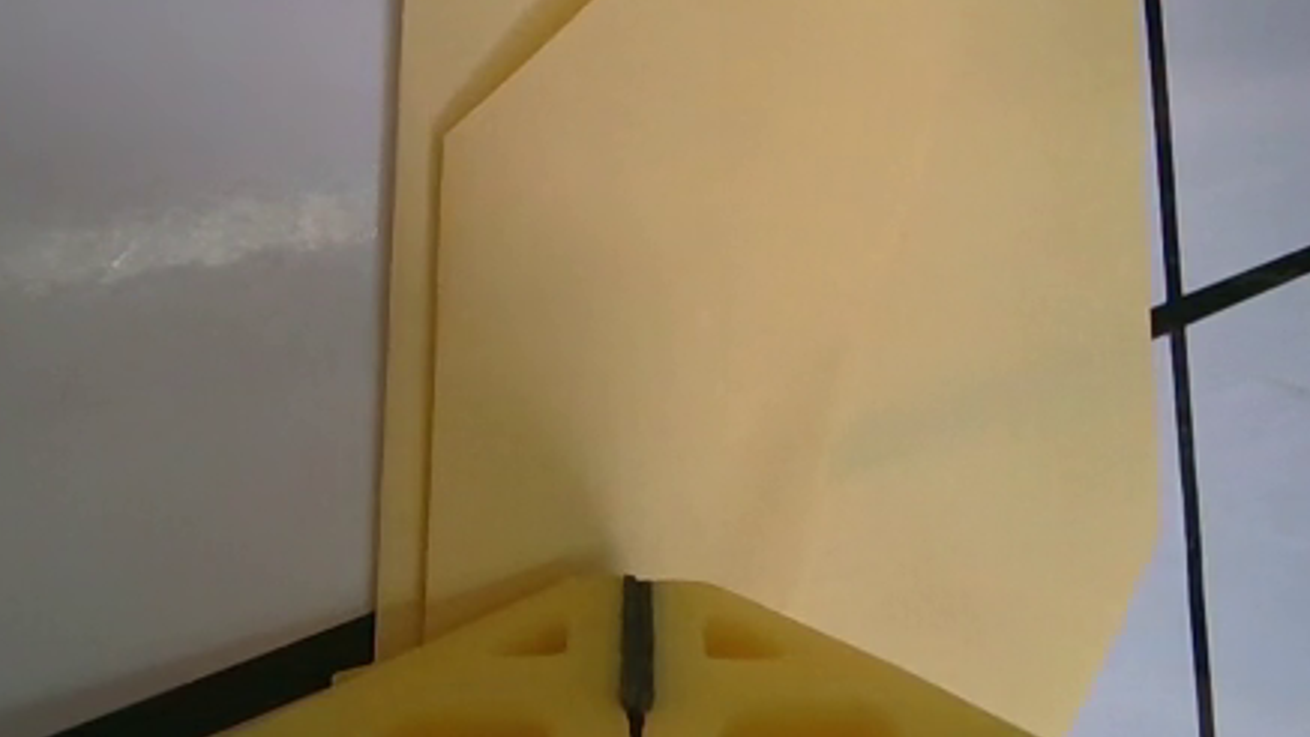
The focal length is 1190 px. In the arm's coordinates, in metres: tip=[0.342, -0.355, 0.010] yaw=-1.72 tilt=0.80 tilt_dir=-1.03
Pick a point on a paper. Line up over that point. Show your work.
Paper: pixel (804, 175)
Where the gripper would land: (604, 628)
Offset right in the image ≈ 0.023 m
Offset up in the image ≈ 0.037 m
Image right, in the arm's axes = (cos(yaw), sin(yaw)) = (cos(-1.72), sin(-1.72)) = (-0.149, -0.989)
Image up, in the arm's axes = (-sin(yaw), cos(yaw)) = (0.989, -0.149)
Move = offset right × image right + offset up × image up = 0.023 × (-0.149, -0.989) + 0.037 × (0.989, -0.149) = (0.033, -0.028) m
Goal = tip + move = (0.342, -0.355) + (0.033, -0.028) = (0.375, -0.383) m
Distance to move = √(0.033² + (-0.028)²) = 0.043 m
Lined up already (within 0.02 m)? 0.043 ≥ 0.02, so no
